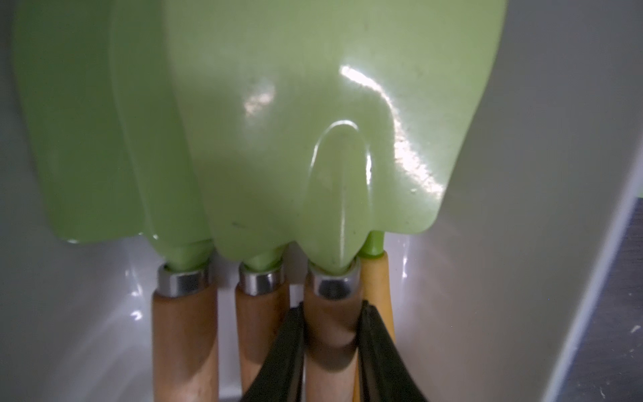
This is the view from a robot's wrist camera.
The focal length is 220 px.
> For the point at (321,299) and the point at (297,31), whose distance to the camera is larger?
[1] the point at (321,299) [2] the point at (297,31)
1
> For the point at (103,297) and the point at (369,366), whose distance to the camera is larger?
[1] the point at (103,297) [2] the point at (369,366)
1
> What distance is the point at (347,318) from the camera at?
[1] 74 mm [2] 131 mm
1
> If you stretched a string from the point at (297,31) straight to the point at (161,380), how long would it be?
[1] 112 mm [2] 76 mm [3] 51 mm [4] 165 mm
1
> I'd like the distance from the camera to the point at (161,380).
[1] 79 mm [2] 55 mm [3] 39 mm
1
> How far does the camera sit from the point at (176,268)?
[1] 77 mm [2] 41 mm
1
